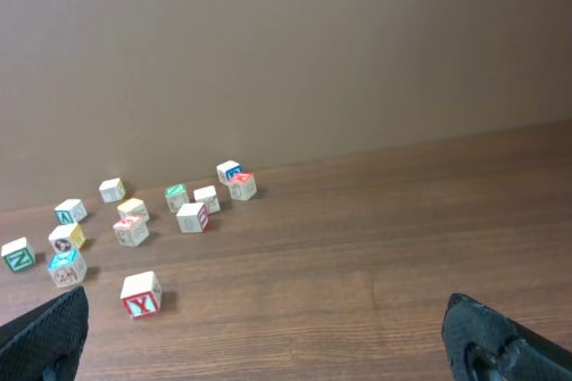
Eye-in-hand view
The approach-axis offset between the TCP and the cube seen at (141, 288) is 21.4 cm.
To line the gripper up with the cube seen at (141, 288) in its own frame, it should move 12.5 cm left and 18.3 cm down.
